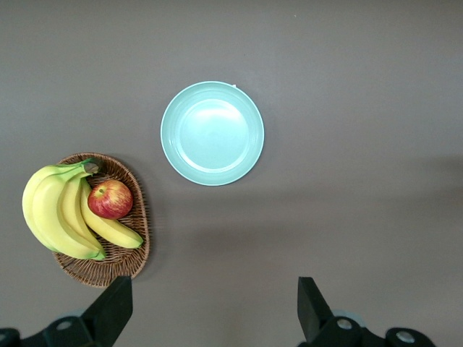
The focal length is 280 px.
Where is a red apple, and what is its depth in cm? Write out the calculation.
Position in the image: (110, 199)
Edge pixels: (88, 199), (132, 199)
Apparent size = 132 - 88 = 44 px
True size ≈ 7.9 cm
Distance = focal length × true size / apparent size = 280 × 7.9 / 44 = 50.3 cm
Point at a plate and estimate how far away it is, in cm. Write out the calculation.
Position in the image: (211, 124)
Edge pixels: (212, 81), (212, 185)
Apparent size = 185 - 81 = 104 px
True size ≈ 19.8 cm
Distance = focal length × true size / apparent size = 280 × 19.8 / 104 = 53.3 cm
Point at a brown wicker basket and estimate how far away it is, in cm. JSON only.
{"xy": [123, 262], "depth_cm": 59.1}
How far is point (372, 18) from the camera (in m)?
0.519
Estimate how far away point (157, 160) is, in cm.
56.8
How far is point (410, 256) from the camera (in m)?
0.585
